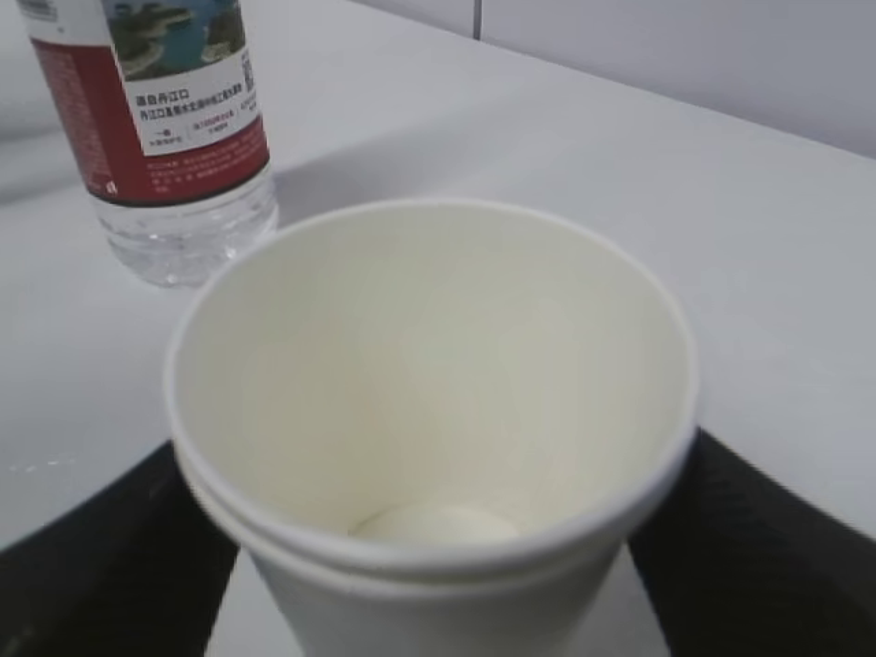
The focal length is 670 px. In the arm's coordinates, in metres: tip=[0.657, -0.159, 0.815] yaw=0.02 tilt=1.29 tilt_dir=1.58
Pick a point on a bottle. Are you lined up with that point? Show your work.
Bottle: at (151, 81)
Spot straight below the gripper: (428, 550)
Error right in the picture ≈ -0.083 m
Error up in the picture ≈ 0.122 m
Picture right, in the arm's axes = (cos(yaw), sin(yaw)) = (cos(0.02), sin(0.02)) = (1.000, 0.020)
Picture up, in the arm's axes = (-sin(yaw), cos(yaw)) = (-0.020, 1.000)
Move = error right · picture right + error up · picture up = -0.083 · (1.000, 0.020) + 0.122 · (-0.020, 1.000) = (-0.085, 0.120) m
Goal = tip + move = (0.657, -0.159) + (-0.085, 0.120) = (0.572, -0.039) m
Length of the move = √((-0.085)² + 0.120²) = 0.147 m
Lined up (within 0.02 m)? 0.147 ≥ 0.02, so no
